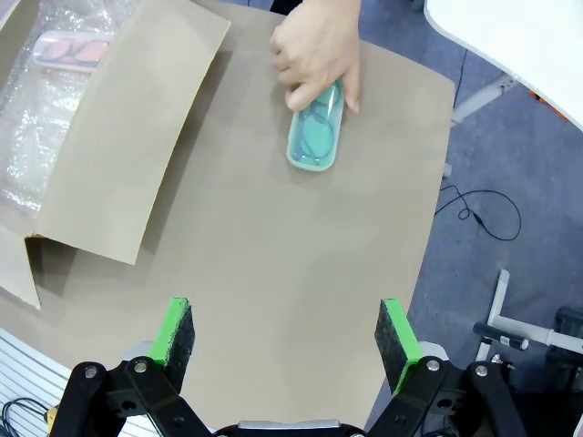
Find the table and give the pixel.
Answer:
(273,255)

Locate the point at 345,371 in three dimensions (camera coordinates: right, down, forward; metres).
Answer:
(0.072, 0.196, 0.410)

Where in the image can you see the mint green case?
(317,137)

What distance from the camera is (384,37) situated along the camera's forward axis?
55.32 inches

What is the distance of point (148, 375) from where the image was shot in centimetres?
8.7

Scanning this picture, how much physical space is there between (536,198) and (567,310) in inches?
27.02

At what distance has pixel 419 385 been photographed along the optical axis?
0.083 metres

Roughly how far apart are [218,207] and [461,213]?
1299mm

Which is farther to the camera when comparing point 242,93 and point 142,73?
point 242,93

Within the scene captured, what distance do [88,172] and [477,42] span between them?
664 mm

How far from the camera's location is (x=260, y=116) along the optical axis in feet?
1.382

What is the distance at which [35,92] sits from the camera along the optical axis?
0.377 m

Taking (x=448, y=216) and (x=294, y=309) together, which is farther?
(x=448, y=216)

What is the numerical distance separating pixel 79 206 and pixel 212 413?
1.030 ft

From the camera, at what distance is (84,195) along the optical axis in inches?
12.39

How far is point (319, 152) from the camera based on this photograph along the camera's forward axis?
0.408 m

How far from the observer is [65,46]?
1.207 feet

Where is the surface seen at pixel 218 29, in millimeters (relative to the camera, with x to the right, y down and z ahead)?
(-98, -260, 377)

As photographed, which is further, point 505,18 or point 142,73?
point 505,18
